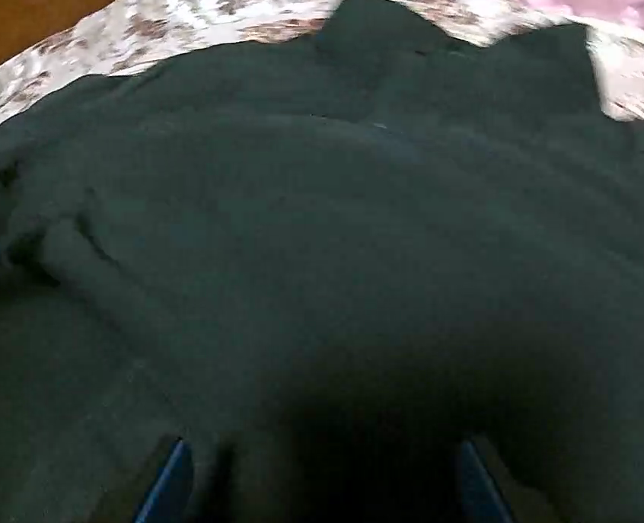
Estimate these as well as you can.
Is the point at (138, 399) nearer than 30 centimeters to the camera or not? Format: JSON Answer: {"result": true}
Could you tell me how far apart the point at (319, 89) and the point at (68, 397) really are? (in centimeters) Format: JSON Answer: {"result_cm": 25.8}
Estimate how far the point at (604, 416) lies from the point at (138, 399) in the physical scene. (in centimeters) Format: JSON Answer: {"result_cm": 17.1}
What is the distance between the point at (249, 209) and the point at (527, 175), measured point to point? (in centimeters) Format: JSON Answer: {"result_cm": 15.0}
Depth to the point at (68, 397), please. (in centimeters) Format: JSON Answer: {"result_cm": 16.5}
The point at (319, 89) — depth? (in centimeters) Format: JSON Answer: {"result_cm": 32.4}
